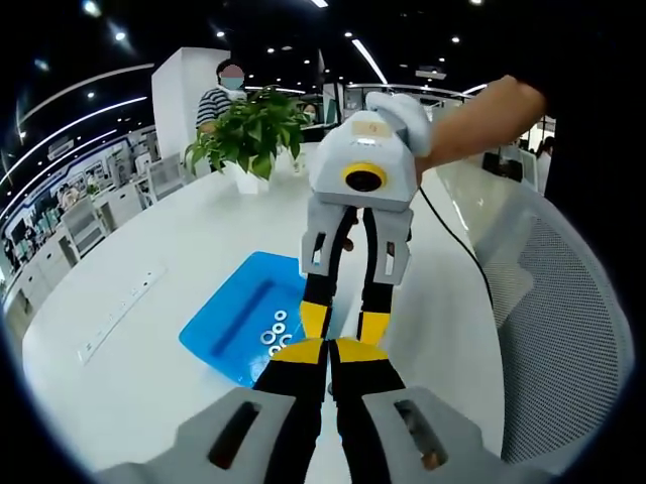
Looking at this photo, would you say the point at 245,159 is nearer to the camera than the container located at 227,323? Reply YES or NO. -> NO.
